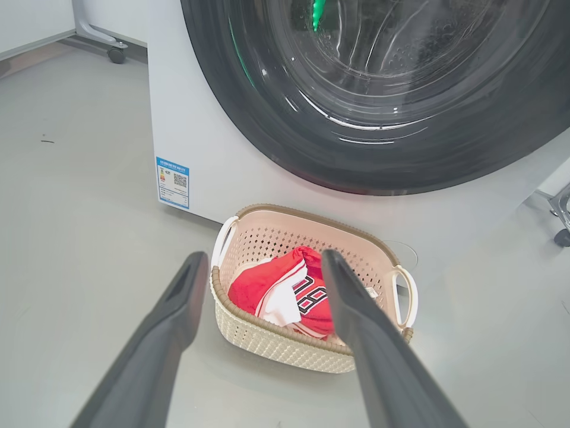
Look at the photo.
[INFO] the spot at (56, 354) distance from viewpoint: 34.9 cm
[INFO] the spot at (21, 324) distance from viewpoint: 35.3 cm
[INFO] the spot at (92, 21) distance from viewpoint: 95.3 cm
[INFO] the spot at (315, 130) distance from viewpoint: 39.2 cm
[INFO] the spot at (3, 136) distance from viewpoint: 56.2 cm
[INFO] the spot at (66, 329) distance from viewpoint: 37.4 cm
